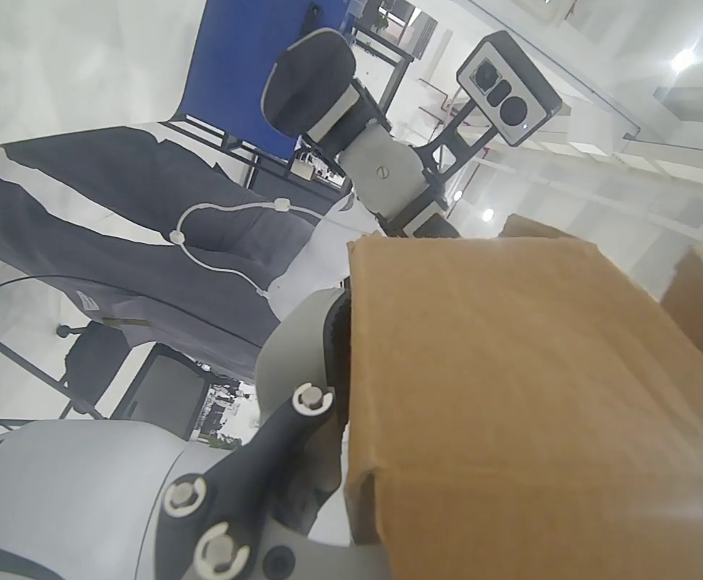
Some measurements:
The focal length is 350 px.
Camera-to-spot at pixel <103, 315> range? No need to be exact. 75 cm
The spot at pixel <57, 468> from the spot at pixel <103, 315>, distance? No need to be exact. 50 cm
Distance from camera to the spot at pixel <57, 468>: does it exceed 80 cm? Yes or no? no
